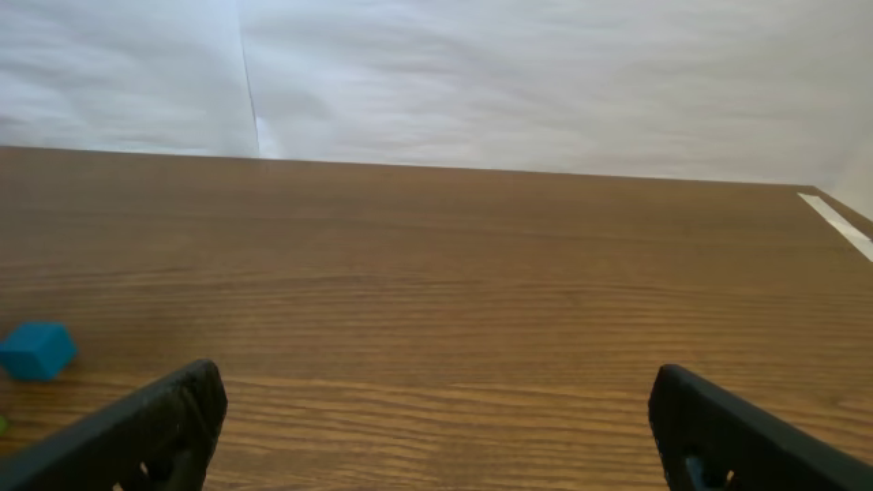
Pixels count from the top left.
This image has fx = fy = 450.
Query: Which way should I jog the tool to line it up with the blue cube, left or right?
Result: left
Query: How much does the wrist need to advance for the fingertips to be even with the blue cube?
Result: 14.5 centimetres
